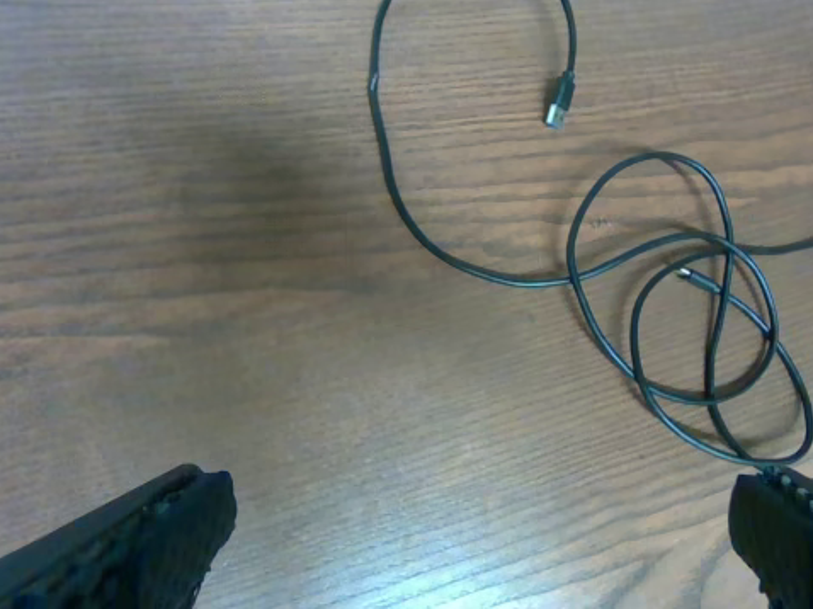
[INFO] wrist-cam TCP alignment to the small USB plug seen at <563, 92>: right: 1.9 inches, up: 1.5 inches
[INFO] the small USB plug seen at <563, 92> approach depth from the jaw tips: 11.9 inches
